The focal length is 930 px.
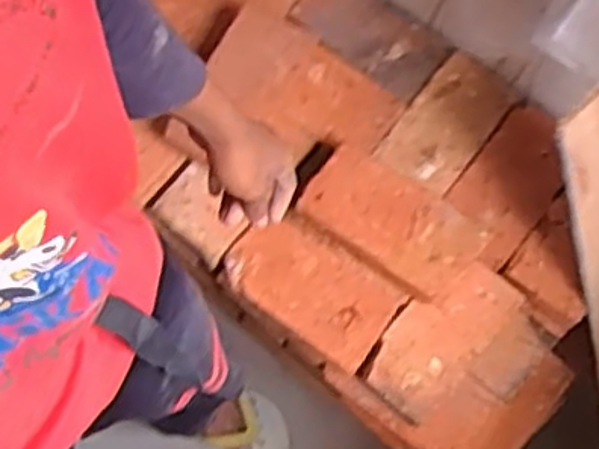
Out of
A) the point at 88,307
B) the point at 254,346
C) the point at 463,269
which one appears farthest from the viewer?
the point at 254,346

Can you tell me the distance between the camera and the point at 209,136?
2.194ft

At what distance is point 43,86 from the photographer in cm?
31.4

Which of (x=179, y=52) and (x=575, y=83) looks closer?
(x=179, y=52)

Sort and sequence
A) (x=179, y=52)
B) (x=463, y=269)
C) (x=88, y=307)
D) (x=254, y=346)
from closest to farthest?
1. (x=88, y=307)
2. (x=179, y=52)
3. (x=463, y=269)
4. (x=254, y=346)

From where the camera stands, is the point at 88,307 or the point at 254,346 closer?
the point at 88,307

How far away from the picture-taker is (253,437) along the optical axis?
54.08 inches

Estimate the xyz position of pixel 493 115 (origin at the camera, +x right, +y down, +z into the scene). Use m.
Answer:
(0.233, -0.131, 1.121)

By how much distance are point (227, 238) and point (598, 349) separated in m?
0.466

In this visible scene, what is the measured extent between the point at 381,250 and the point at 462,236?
0.088 m

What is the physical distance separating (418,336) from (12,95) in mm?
792

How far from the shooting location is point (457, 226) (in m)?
1.026

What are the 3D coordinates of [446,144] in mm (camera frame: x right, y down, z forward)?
(177, -96, 1116)

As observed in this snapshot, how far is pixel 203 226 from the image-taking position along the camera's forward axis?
1.067 meters

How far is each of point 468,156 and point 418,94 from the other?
3.77 inches

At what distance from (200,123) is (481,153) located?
21.13 inches

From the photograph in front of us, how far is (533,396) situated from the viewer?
1.112 m

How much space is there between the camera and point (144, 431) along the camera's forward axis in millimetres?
1364

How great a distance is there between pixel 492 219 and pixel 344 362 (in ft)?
0.787

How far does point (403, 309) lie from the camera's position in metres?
1.041

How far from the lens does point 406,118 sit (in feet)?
3.660

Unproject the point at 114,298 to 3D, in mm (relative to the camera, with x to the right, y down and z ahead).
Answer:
(-114, 46, 569)

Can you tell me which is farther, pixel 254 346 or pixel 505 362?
pixel 254 346
